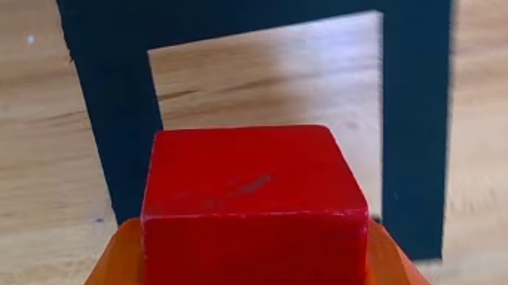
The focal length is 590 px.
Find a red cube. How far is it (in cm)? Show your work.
Location: (256, 214)
Edge pixels: (144, 258), (365, 250)
Size in the image = sqrt((365 - 144)^2 + (258 - 250)^2) = 221 px
Physical size: about 4.3 cm
Depth = focal length * physical size / size in the image = 590 * 4.3 / 221 = 11.5 cm
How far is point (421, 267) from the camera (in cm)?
19.2
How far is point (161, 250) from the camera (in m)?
0.11
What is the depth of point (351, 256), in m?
0.11
